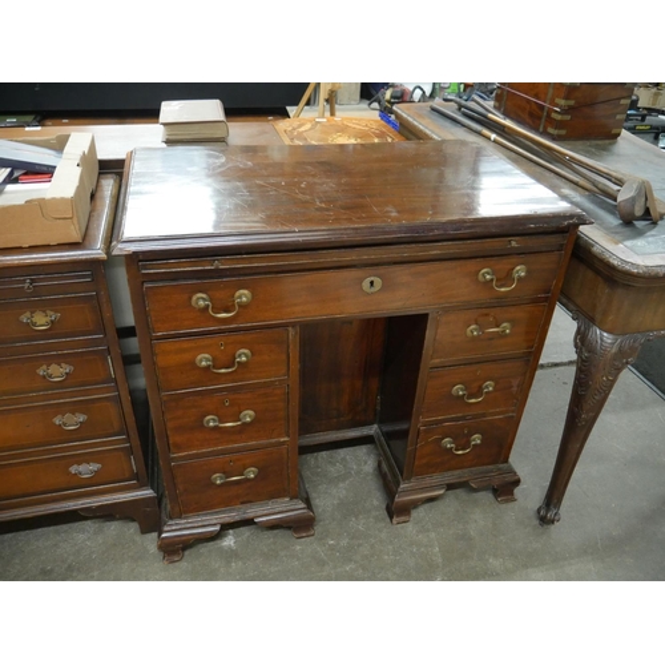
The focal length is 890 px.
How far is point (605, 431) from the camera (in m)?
2.574
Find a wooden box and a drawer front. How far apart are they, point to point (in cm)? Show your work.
Wooden box: at (567, 108), depth ≈ 234.6 cm
Drawer front: at (345, 293), depth ≈ 180.2 cm
Offset across the image ≈ 78.7 cm
Depth offset = 234.6 - 180.2 = 54.4 cm
Straight-line distance = √(offset across the image² + depth offset²) = √(78.7² + 54.4²) = 95.7 cm
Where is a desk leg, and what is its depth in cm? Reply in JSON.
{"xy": [588, 400], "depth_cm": 199.6}
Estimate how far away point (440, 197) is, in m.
1.860
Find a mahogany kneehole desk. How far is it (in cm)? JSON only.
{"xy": [333, 317], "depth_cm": 182.7}
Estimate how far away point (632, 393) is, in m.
2.745
